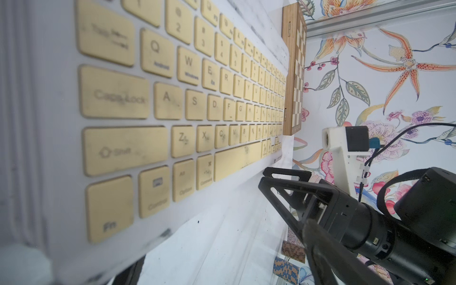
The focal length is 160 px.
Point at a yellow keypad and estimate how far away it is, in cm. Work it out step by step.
Pixel: (172, 103)
Edges: (154, 100), (183, 101)
Size in the image = √((183 − 154)² + (101 − 100)²) = 29 px
Physical size ≈ 1.3 cm
Distance = focal length × physical size / size in the image = 160 × 1.3 / 29 = 7.2 cm
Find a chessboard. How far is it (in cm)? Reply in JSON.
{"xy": [294, 74], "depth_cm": 32.3}
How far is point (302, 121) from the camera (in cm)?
58.3
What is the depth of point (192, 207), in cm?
8.7
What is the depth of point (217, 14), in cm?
8.7
